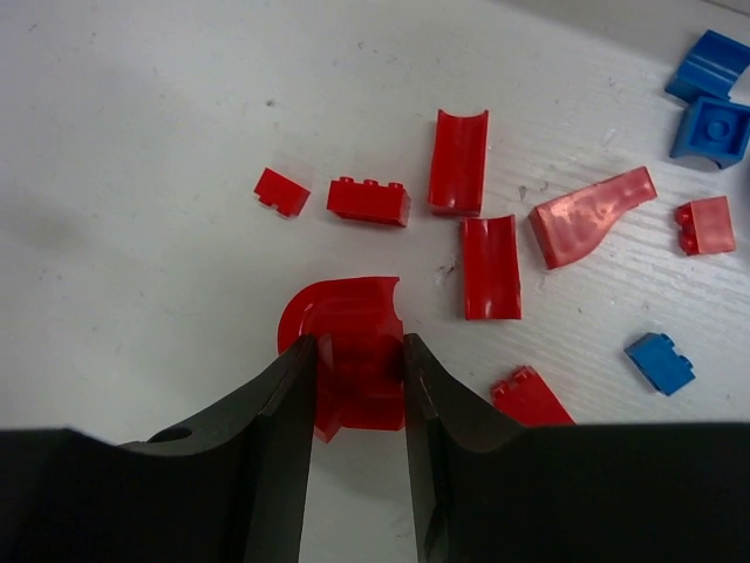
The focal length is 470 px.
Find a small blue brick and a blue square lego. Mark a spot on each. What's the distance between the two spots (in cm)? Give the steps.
Small blue brick: pixel (668, 370), depth ≈ 13.3 cm
Blue square lego: pixel (715, 128), depth ≈ 13.2 cm
Gap in the image plane ≈ 7.1 cm
Depth gap = 13.3 − 13.2 = 0.1 cm
Total distance = √(gap in the image plane² + depth gap²) = √(7.1² + 0.1²) = 7.1 cm
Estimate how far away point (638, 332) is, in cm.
14.1
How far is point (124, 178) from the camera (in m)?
0.176
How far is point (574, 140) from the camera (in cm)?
14.5
